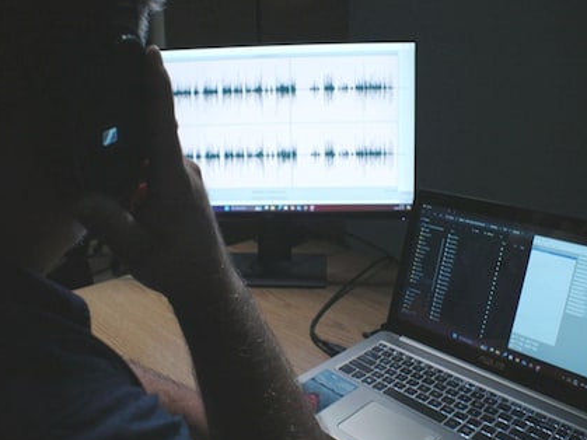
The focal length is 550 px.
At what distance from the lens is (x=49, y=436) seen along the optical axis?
0.33 meters

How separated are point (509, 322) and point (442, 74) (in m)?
0.54

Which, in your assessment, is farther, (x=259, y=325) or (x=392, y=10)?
(x=392, y=10)

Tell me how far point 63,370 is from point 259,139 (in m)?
0.80

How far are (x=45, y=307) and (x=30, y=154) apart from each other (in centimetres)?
13

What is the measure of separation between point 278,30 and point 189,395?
2.88 ft

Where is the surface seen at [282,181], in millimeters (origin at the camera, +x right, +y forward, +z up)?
(-23, 1115, 78)

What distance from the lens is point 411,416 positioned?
0.65 m

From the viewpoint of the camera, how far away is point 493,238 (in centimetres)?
77

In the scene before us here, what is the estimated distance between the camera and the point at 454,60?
3.45ft

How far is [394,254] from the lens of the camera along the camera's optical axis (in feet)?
4.11

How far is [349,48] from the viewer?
3.46 ft

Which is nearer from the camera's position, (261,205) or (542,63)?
(542,63)

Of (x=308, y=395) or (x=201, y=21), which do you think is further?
(x=201, y=21)

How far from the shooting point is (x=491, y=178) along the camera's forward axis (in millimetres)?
1028

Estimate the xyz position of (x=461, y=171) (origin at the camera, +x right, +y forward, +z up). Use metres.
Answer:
(0.33, 1.08, 0.09)

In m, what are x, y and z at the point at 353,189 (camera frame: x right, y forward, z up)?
(0.12, 1.09, 0.06)

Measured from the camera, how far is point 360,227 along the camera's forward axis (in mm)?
1327

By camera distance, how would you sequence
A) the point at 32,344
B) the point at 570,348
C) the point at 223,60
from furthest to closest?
the point at 223,60
the point at 570,348
the point at 32,344

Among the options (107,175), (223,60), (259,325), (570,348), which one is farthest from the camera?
(223,60)

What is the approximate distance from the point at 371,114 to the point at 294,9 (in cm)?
37

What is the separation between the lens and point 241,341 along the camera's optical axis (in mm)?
513

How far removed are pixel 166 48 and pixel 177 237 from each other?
0.86 meters
